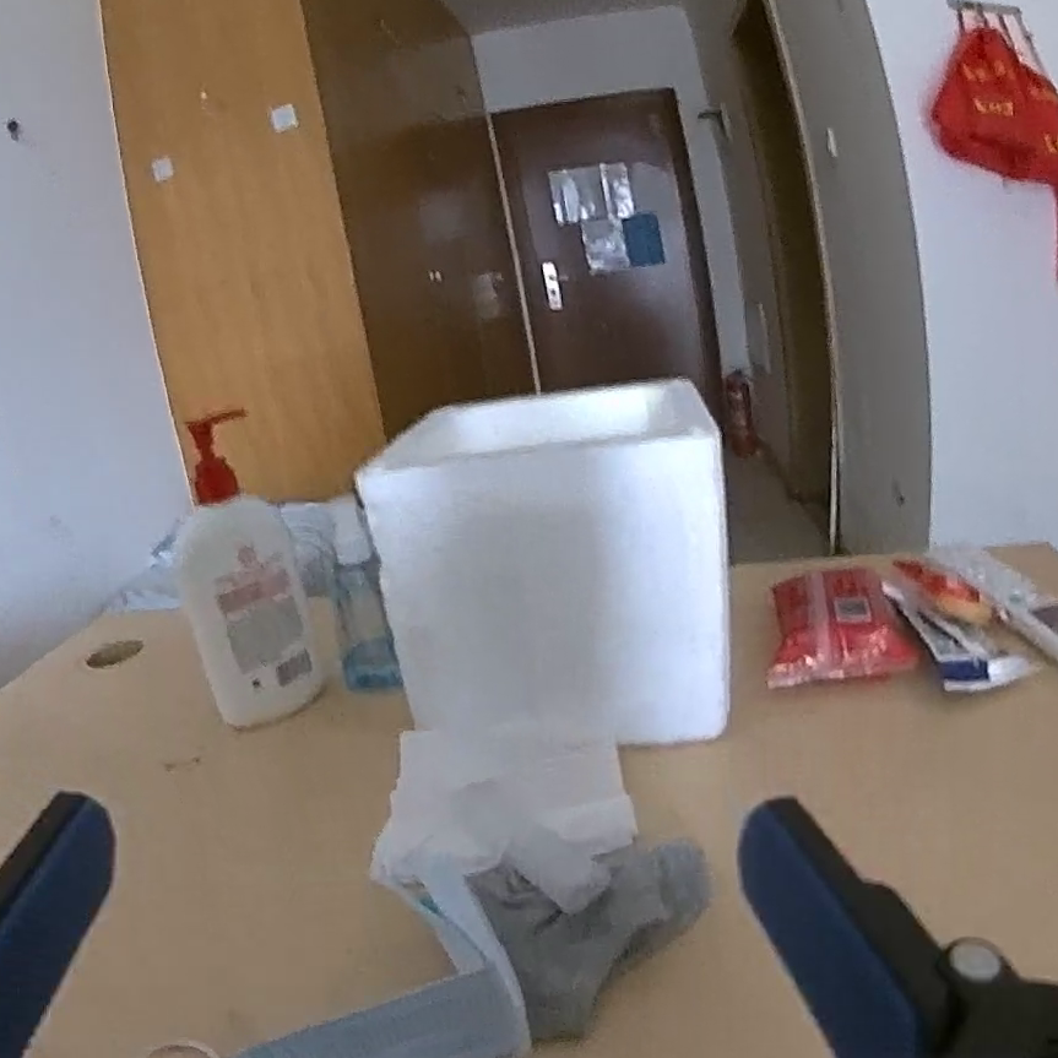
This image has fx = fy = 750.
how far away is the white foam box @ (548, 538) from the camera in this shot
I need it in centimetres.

Approx. 34.3 centimetres.

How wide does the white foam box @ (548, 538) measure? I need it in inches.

Approx. 6.6 inches.

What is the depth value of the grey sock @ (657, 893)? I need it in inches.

Approx. 9.9 inches.

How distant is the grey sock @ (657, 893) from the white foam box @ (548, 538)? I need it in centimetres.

Approx. 16.5 centimetres.

